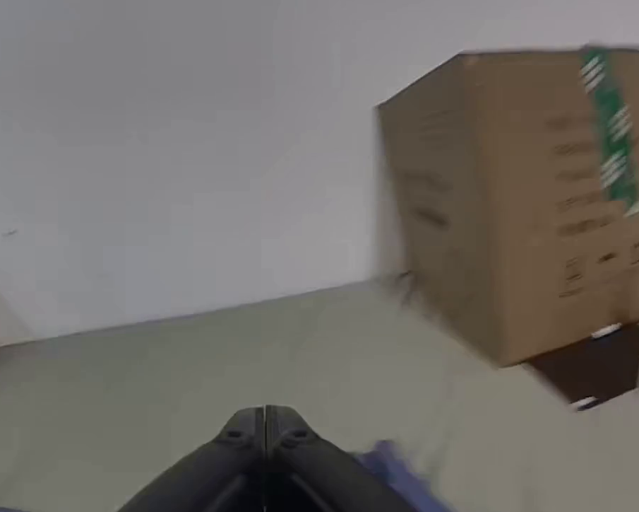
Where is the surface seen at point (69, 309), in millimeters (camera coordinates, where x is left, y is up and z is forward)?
(827, -185, 1152)

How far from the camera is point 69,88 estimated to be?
3.291ft

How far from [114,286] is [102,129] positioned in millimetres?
495

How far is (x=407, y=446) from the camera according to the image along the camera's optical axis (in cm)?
48.9

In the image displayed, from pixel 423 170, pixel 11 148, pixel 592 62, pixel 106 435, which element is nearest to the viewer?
pixel 592 62

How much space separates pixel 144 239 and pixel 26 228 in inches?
17.33

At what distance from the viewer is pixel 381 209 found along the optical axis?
1.17m

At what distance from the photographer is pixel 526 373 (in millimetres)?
582

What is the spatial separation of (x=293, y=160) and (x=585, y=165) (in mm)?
770

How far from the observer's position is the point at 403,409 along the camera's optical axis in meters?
0.57

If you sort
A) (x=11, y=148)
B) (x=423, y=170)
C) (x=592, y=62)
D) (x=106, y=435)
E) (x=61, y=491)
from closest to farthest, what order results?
(x=61, y=491)
(x=592, y=62)
(x=106, y=435)
(x=423, y=170)
(x=11, y=148)

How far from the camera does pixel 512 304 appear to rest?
0.59 metres

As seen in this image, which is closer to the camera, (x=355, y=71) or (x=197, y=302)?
(x=355, y=71)

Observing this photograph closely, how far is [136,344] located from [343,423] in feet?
2.31

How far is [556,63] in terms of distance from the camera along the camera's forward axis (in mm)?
517

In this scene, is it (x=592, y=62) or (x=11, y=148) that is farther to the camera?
(x=11, y=148)

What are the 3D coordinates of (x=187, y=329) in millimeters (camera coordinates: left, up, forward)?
(366, -209, 1067)

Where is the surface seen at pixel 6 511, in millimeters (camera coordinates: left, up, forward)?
(441, -387, 384)

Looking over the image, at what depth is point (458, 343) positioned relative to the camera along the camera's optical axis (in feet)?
2.39

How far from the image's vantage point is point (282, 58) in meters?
1.05

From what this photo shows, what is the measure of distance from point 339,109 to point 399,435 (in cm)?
88.5

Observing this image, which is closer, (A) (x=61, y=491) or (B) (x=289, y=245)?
(A) (x=61, y=491)

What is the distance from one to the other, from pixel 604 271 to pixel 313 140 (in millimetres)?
811
